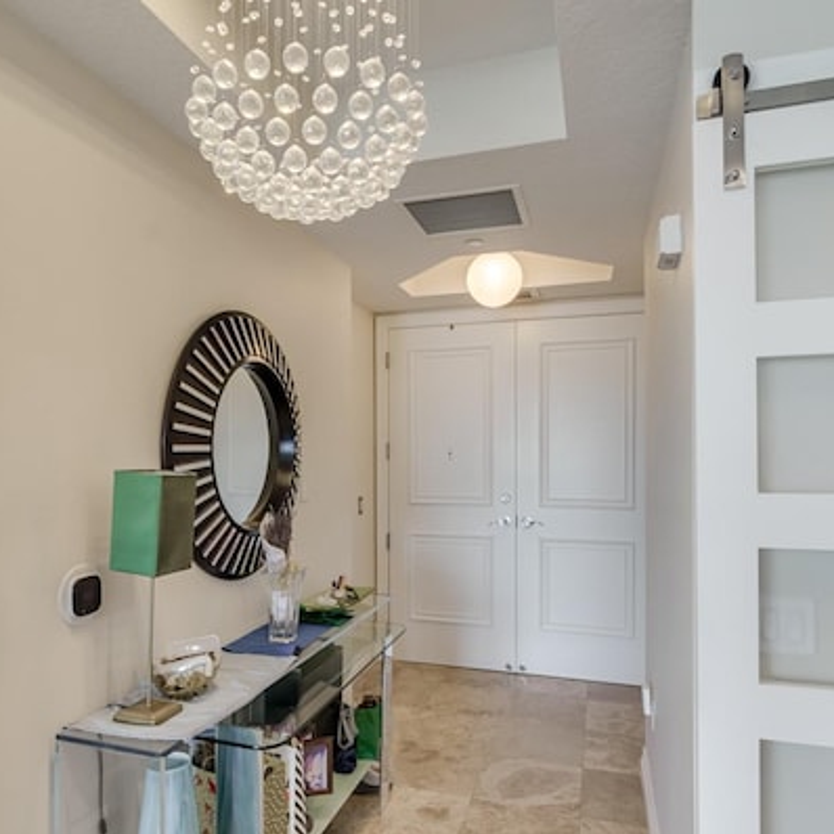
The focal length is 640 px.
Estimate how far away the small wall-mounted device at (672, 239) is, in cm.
168.4
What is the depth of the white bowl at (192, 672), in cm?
172.9
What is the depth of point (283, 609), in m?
2.209
